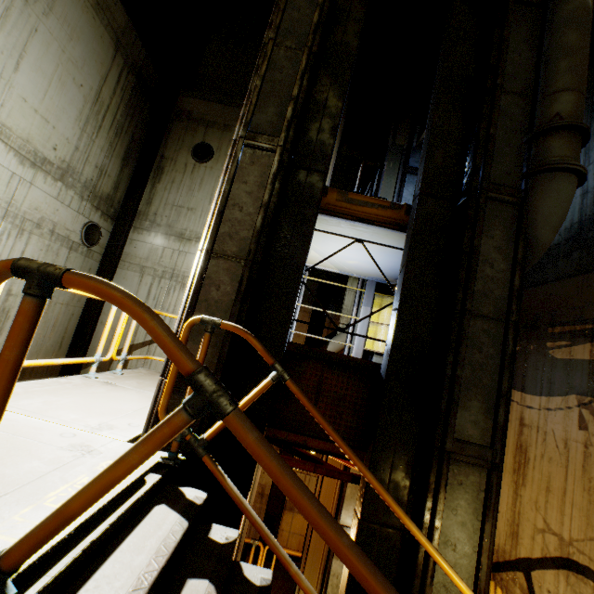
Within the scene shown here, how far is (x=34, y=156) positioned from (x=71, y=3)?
379 cm

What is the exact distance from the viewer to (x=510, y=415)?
5871 millimetres

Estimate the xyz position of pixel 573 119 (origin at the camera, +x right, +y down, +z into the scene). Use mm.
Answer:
(3203, -2062, 3445)

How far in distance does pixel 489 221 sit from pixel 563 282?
3154 mm

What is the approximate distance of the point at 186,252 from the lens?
34.1ft

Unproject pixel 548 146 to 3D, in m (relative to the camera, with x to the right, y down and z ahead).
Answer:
(2.95, -1.76, 3.47)

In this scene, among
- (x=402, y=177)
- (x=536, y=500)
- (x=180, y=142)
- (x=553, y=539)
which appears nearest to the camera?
(x=553, y=539)

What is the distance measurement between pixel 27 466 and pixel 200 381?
2022mm

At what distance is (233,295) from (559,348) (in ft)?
18.4

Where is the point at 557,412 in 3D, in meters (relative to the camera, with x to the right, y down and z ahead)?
(4.29, 1.90, 4.89)

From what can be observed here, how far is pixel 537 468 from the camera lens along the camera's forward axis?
197 inches

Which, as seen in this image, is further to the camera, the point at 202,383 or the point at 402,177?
the point at 402,177

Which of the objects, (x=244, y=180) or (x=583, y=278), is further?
(x=583, y=278)

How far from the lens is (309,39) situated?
395 cm

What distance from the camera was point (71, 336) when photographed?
9.65 metres

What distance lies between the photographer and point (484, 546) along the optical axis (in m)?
2.92

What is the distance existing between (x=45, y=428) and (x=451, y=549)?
13.5ft

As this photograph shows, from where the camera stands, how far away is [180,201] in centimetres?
1074

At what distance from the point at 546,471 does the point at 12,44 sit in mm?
12918

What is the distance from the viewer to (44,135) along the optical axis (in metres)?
7.25

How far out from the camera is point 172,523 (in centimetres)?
225

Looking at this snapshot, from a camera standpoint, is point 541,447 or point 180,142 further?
point 180,142

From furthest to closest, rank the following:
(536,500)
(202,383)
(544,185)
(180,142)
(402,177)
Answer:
1. (180,142)
2. (402,177)
3. (536,500)
4. (544,185)
5. (202,383)
